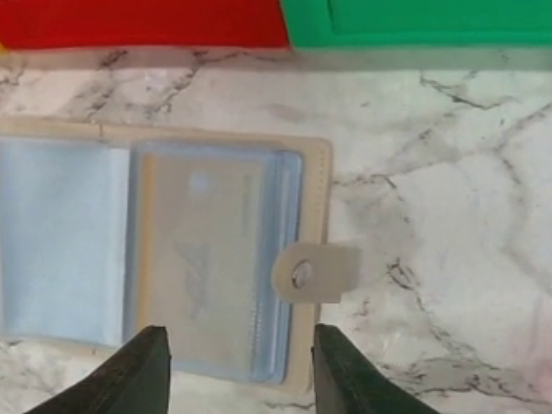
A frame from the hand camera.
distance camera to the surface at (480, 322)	241 millimetres
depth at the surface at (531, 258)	234 millimetres
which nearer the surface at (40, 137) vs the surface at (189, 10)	The surface at (189, 10)
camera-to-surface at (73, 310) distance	288 millimetres
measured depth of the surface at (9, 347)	312 millimetres
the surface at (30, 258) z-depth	285 millimetres
